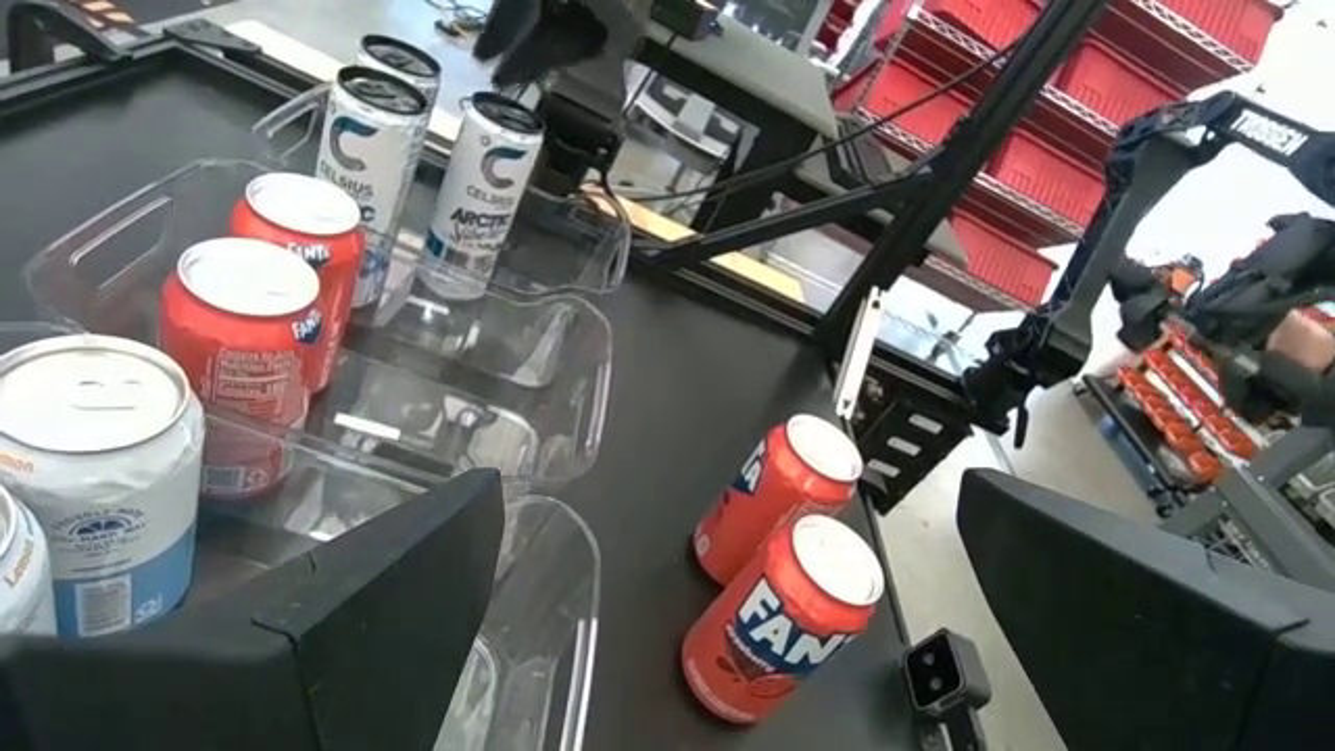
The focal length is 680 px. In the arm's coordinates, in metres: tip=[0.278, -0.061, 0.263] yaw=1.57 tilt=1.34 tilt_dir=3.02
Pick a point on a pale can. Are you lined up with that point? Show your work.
Pale can: pixel (99, 405)
Going straight down, the gripper lands: below the image
Offset right in the image: about -0.155 m
Offset up in the image: about 0.100 m
Image right, in the arm's axes = (cos(yaw), sin(yaw)) = (cos(1.57), sin(1.57)) = (0.001, 1.000)
Image up, in the arm's axes = (-sin(yaw), cos(yaw)) = (-1.000, 0.001)
Move = offset right * image right + offset up * image up = -0.155 * (0.001, 1.000) + 0.100 * (-1.000, 0.001) = (-0.100, -0.155) m
Goal = tip + move = (0.278, -0.061) + (-0.100, -0.155) = (0.178, -0.216) m
Length of the move = sqrt((-0.100)^2 + (-0.155)^2) = 0.184 m
Lined up (within 0.02 m)? 0.184 >= 0.02, so no
